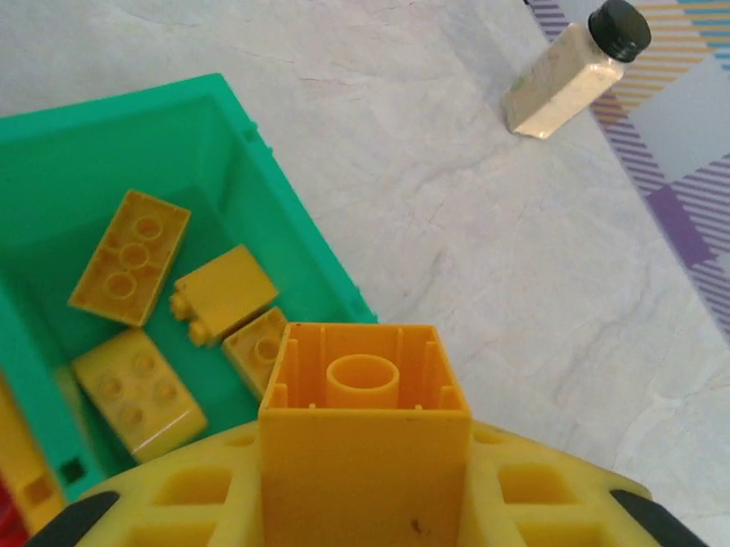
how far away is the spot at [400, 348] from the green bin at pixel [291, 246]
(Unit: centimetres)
It comes to 11.8 cm.

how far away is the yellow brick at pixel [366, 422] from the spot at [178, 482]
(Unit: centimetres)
It comes to 2.9 cm.

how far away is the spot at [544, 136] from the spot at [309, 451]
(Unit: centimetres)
It comes to 38.8 cm.

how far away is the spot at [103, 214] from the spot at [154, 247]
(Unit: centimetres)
It comes to 3.7 cm.

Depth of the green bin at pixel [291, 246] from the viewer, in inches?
I'd estimate 8.0 in.

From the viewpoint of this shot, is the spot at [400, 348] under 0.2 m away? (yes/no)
Yes.

